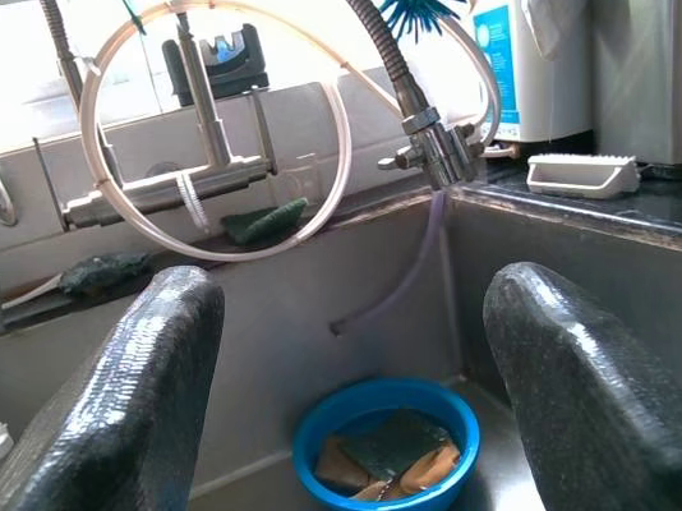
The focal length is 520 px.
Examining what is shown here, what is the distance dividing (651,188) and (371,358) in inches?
11.32

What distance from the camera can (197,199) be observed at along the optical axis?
40.8 centimetres

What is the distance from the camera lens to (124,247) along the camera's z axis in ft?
1.465

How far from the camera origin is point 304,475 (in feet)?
1.371

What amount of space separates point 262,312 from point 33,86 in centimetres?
28.4

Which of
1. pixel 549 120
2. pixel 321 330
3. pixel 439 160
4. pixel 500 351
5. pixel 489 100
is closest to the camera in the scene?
pixel 500 351

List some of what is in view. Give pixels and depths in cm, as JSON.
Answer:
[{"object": "blue bowl", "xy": [387, 450], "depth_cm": 45.3}]

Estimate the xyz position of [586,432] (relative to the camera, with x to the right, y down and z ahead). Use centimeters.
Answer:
(3.2, 2.3, 6.6)

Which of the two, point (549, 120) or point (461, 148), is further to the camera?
point (549, 120)

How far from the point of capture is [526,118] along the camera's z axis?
0.445 m

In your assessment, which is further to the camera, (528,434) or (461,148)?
(461,148)

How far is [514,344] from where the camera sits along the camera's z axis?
0.298ft

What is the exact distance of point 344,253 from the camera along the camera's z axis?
1.589ft

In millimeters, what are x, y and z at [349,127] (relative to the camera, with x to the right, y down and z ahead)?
(7, -126, 498)

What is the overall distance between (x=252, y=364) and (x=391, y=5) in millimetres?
322

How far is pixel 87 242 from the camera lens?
0.441 m

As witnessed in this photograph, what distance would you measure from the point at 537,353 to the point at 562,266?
32.0 cm

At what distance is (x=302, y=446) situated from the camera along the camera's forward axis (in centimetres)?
45.0
